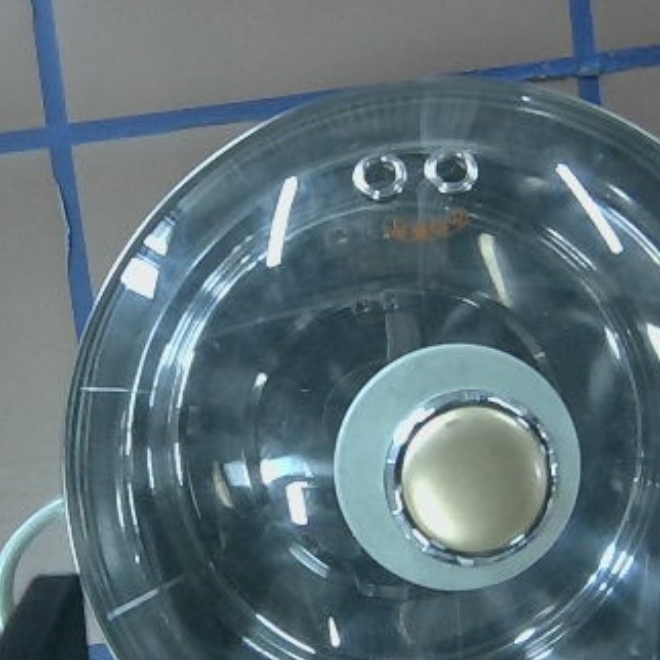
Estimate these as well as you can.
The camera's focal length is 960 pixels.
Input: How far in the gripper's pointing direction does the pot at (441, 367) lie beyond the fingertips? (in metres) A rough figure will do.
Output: Roughly 0.11 m ahead of the tips.
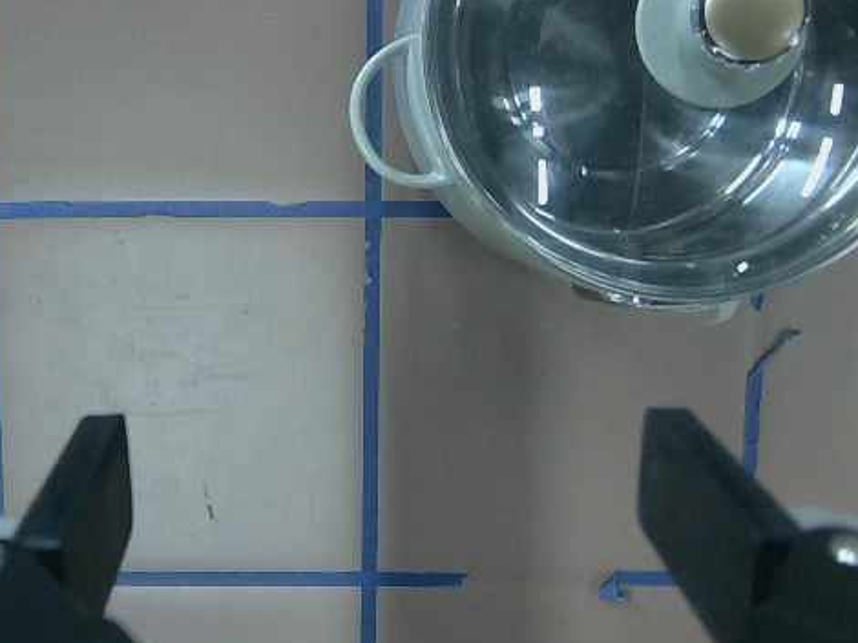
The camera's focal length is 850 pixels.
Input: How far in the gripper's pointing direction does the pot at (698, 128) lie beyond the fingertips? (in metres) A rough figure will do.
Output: Roughly 0.33 m ahead of the tips.
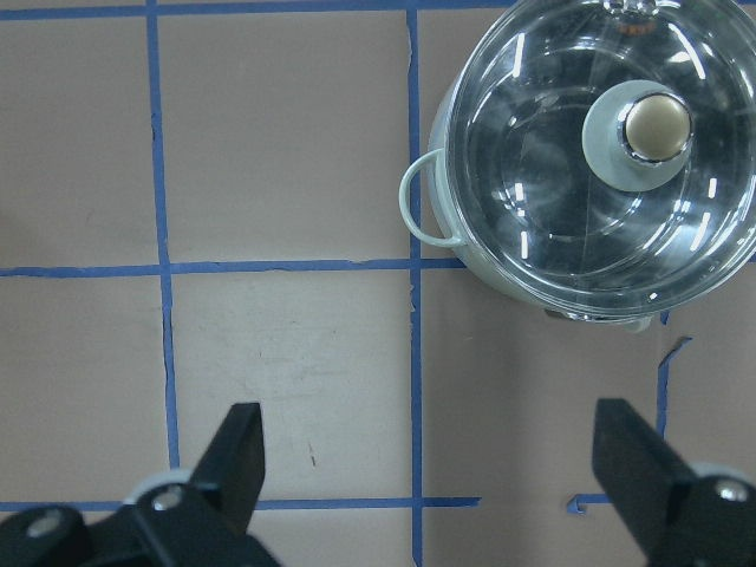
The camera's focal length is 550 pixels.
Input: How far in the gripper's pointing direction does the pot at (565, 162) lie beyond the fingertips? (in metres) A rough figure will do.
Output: Roughly 0.34 m ahead of the tips.
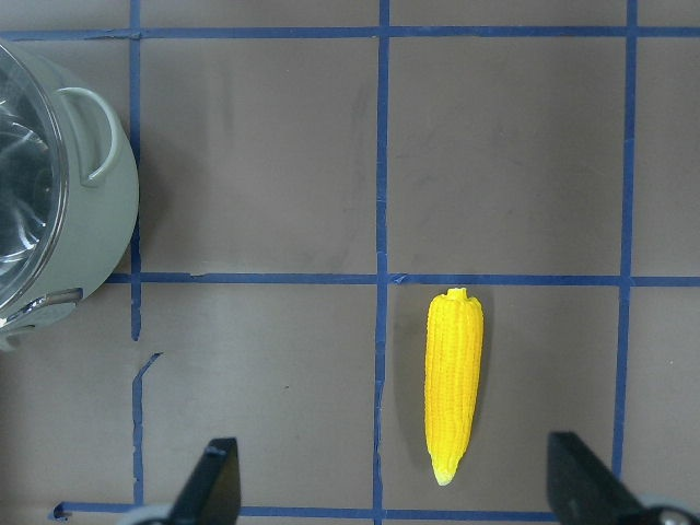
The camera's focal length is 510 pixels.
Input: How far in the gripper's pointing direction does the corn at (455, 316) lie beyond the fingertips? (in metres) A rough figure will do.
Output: Roughly 0.30 m ahead of the tips.
